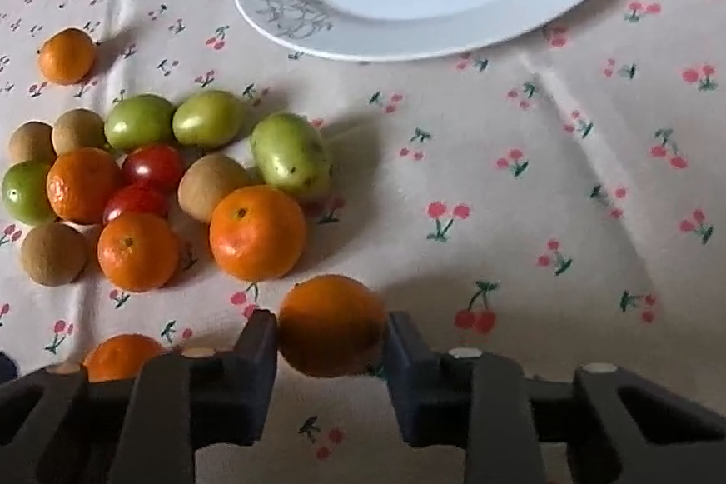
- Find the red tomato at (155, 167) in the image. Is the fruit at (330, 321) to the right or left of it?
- Right
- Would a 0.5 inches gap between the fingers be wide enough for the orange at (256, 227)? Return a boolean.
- False
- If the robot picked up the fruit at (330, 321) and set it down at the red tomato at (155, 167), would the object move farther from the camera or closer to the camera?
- Farther
